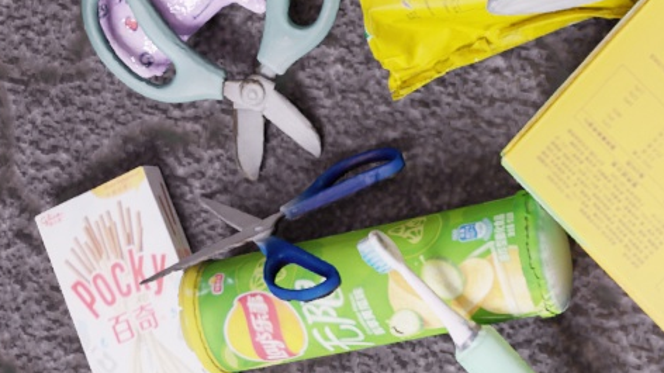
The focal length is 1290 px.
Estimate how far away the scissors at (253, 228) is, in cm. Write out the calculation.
Edge pixels: (141, 283), (400, 151)
Real size across the view ~ 16.7 cm
Size in pixels = sqrt((400 - 141)**2 + (283 - 151)**2) = 291 px
Depth = focal length * real size / size in pixels = 1290 * 16.7 / 291 = 74.0 cm
